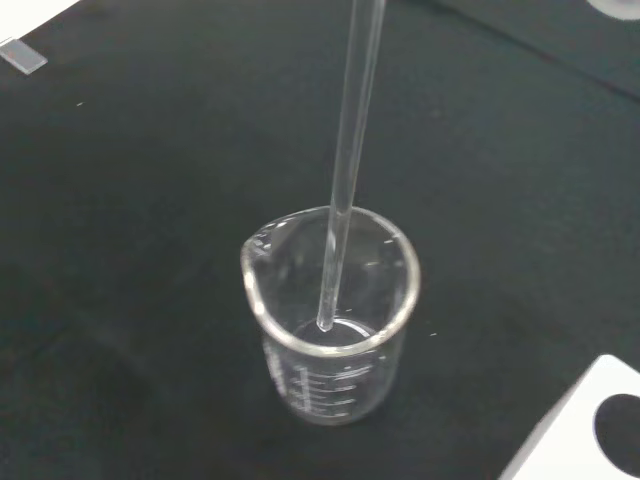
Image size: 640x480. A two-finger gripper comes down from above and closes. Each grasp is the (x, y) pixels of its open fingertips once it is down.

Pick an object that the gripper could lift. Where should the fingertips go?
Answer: [[224, 310], [433, 306]]

